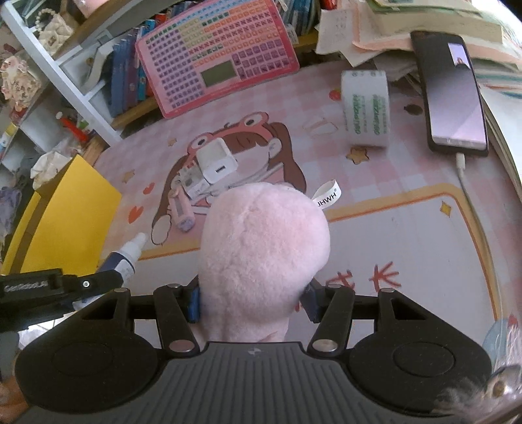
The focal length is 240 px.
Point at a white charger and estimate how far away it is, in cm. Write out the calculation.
Pixel: (216, 161)
Endpoints: (201, 169), (230, 151)
Apparent span = √((230 − 201)² + (169 − 151)²) = 34 px
True span ≈ 4.3 cm
Distance = focal length × true span ÷ apparent span = 240 × 4.3 ÷ 34 = 30.4 cm
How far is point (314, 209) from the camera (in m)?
0.118
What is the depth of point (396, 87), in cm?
28.2
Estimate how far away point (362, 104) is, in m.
0.217
